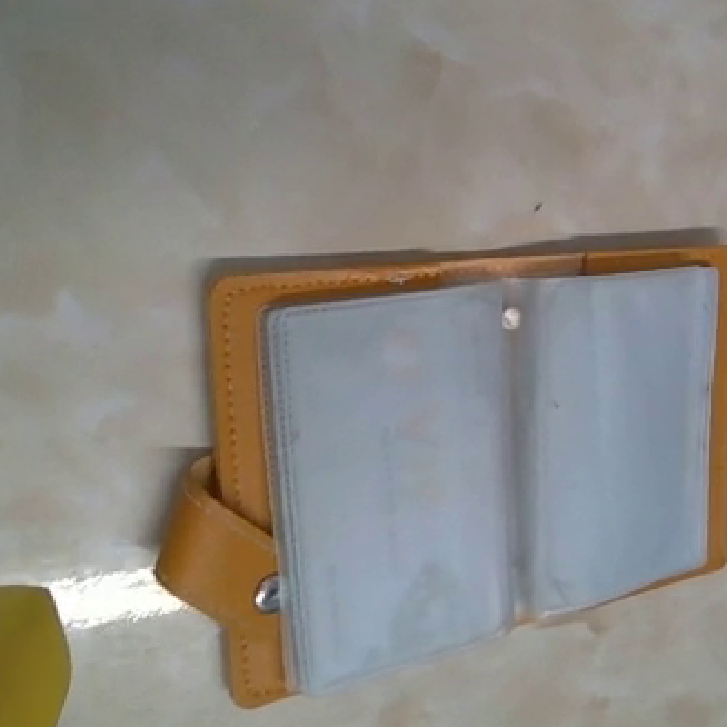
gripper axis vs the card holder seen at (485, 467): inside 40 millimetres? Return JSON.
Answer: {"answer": false}
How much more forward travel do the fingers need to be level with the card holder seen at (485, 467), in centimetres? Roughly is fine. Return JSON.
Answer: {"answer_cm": 12}
